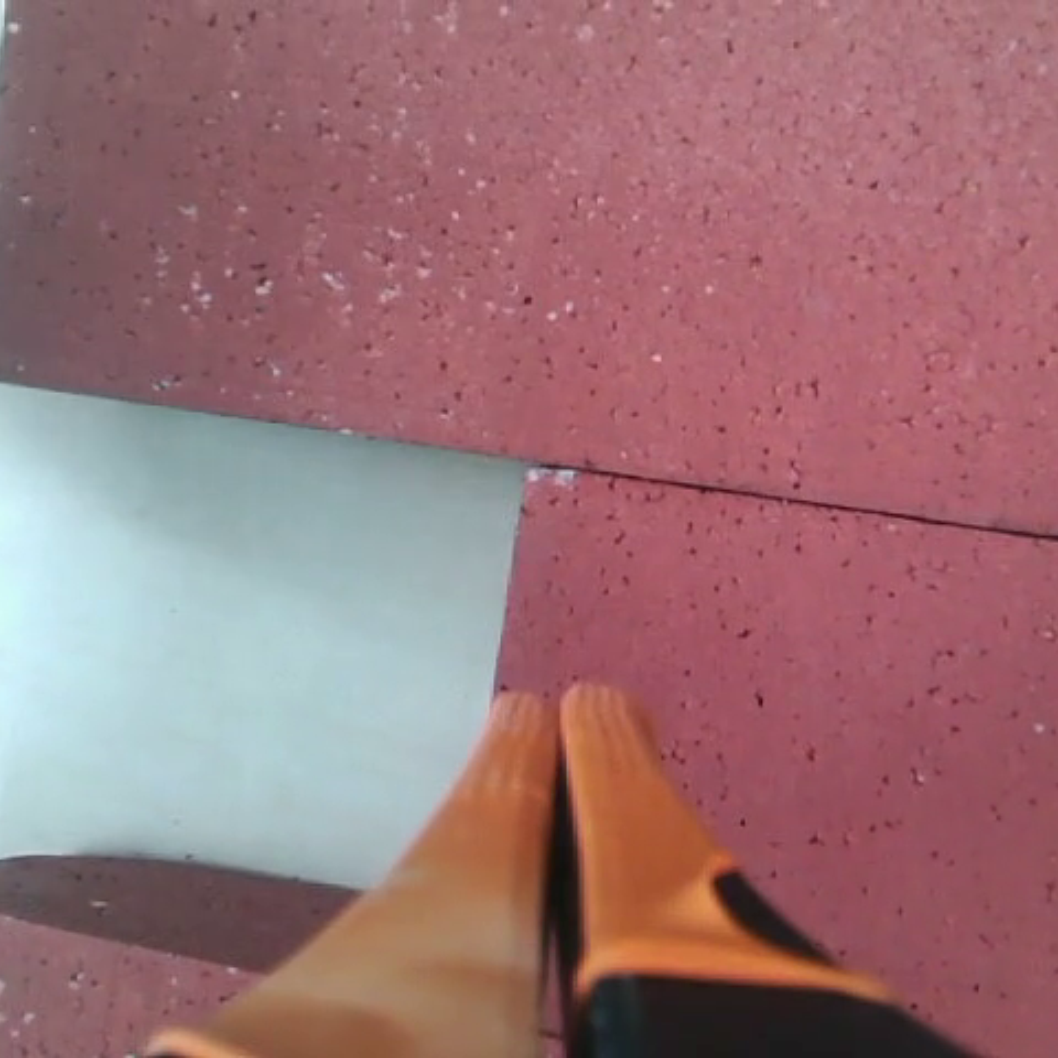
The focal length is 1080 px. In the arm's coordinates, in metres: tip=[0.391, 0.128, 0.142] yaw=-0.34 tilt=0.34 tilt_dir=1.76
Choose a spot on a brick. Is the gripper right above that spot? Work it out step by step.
Brick: at (981, 750)
Spot straight below the gripper: (647, 602)
Error right in the image ≈ 0.068 m
Error up in the image ≈ -0.027 m
Image right, in the arm's axes = (cos(yaw), sin(yaw)) = (cos(-0.34), sin(-0.34)) = (0.943, -0.333)
Image up, in the arm's axes = (-sin(yaw), cos(yaw)) = (0.333, 0.943)
Move = error right × image right + error up × image up = 0.068 × (0.943, -0.333) + (-0.027) × (0.333, 0.943) = (0.055, -0.048) m
Goal = tip + move = (0.391, 0.128) + (0.055, -0.048) = (0.446, 0.080) m
Length of the move = √(0.055² + (-0.048)²) = 0.073 m
Lined up (within 0.02 m)? 0.073 ≥ 0.02, so no
